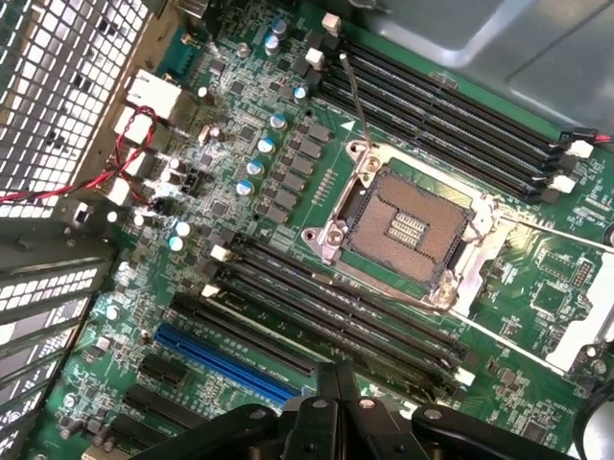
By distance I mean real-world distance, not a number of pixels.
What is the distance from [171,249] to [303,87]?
0.120 meters

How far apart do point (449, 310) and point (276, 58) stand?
0.172m

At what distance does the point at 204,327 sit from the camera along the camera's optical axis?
221mm

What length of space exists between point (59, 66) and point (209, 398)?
183 mm

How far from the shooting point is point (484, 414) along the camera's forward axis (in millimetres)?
218

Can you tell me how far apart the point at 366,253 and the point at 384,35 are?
124 mm

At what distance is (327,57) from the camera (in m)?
0.201

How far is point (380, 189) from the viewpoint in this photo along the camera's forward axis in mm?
214

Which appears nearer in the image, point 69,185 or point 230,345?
point 69,185

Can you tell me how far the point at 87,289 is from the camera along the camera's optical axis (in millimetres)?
208

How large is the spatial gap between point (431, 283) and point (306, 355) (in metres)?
0.083

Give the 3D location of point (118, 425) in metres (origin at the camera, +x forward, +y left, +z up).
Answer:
(0.213, 0.107, -0.109)

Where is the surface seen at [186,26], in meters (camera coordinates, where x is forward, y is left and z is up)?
(0.208, 0.066, 0.116)

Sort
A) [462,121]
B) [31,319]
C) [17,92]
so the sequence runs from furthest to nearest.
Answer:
[462,121], [31,319], [17,92]

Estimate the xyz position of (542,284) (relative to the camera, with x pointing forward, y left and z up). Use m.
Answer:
(0.215, -0.136, -0.029)

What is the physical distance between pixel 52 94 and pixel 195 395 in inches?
6.75

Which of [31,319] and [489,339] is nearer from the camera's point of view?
[31,319]

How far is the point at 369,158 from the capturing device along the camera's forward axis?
0.208 metres

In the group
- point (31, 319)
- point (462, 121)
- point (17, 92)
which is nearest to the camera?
point (17, 92)

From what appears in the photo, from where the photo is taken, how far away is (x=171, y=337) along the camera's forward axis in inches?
8.26

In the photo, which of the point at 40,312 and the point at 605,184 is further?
the point at 605,184

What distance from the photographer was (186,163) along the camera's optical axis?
0.218 meters

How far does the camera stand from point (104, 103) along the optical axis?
180 millimetres
